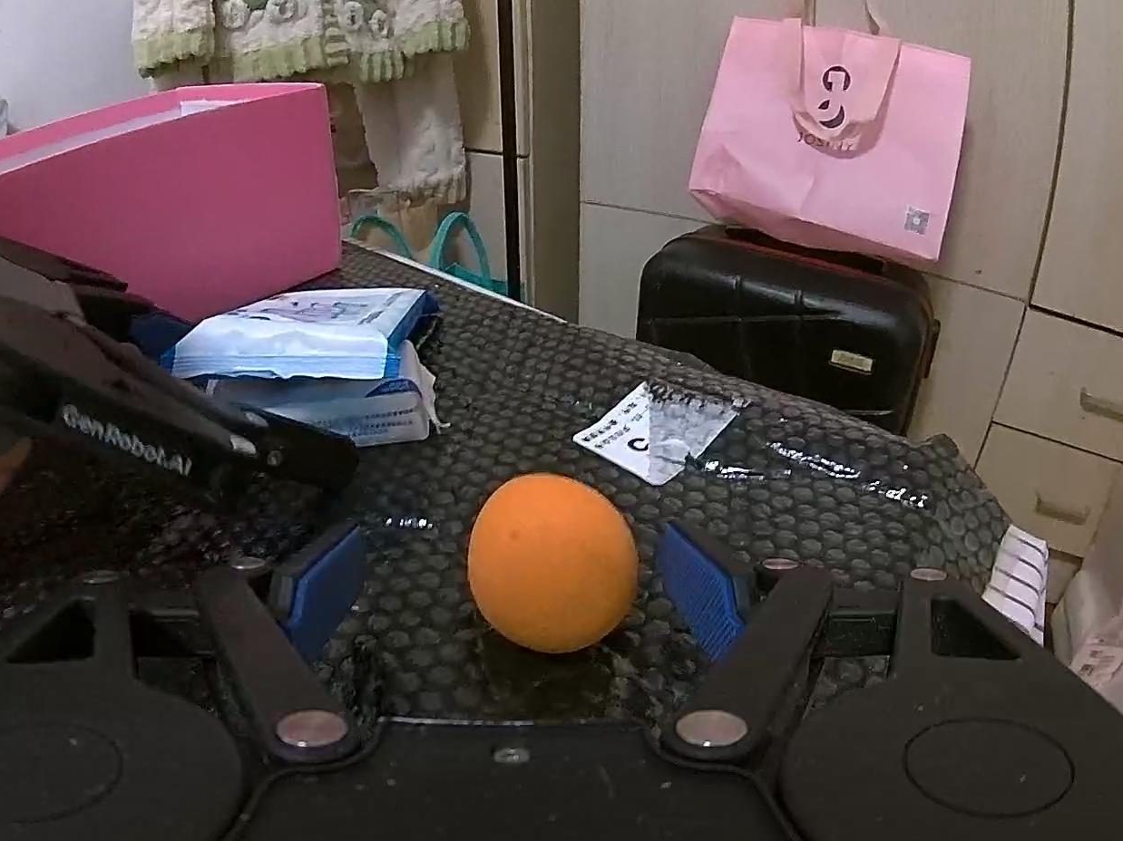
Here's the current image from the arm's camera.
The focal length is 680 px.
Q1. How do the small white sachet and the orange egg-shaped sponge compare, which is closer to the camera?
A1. orange egg-shaped sponge

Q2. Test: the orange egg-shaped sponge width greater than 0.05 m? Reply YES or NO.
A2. NO.

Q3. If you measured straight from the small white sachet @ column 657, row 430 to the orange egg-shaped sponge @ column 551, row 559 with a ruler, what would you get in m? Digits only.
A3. 0.101

